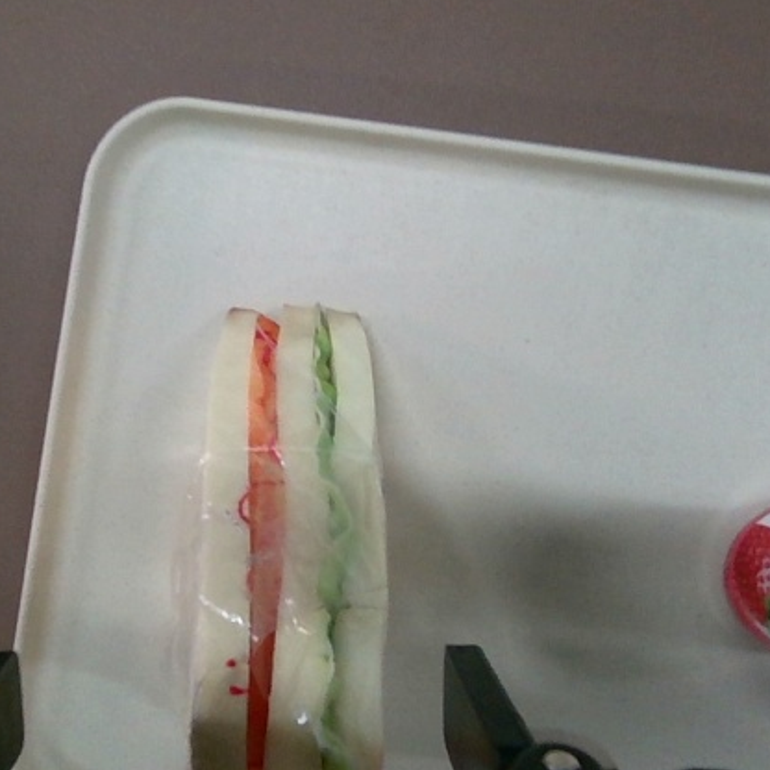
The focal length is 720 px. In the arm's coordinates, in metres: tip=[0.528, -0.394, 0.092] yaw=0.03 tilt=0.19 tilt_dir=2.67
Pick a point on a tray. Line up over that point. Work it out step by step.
Tray: pixel (615, 339)
Where the gripper would land: (228, 625)
Error right in the image ≈ 0.107 m
Error up in the image ≈ 0.064 m
Image right, in the arm's axes = (cos(yaw), sin(yaw)) = (cos(0.03), sin(0.03)) = (1.000, 0.030)
Image up, in the arm's axes = (-sin(yaw), cos(yaw)) = (-0.030, 1.000)
Move = error right · image right + error up · image up = 0.107 · (1.000, 0.030) + 0.064 · (-0.030, 1.000) = (0.105, 0.067) m
Goal = tip + move = (0.528, -0.394) + (0.105, 0.067) = (0.633, -0.327) m
Distance to move = √(0.105² + 0.067²) = 0.125 m
Lined up before the move (within 0.02 m)? 0.125 ≥ 0.02, so no
